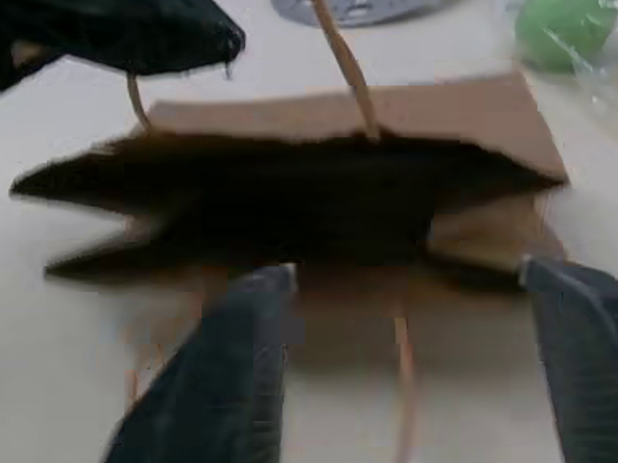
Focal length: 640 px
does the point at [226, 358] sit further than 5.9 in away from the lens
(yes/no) no
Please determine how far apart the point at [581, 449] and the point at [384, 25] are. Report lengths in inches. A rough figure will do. 22 in
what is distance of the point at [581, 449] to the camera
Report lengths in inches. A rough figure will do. 3 in
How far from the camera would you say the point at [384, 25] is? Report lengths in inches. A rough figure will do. 23 in
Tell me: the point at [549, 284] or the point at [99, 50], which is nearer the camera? the point at [549, 284]
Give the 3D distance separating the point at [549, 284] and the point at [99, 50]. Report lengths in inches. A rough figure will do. 5 in
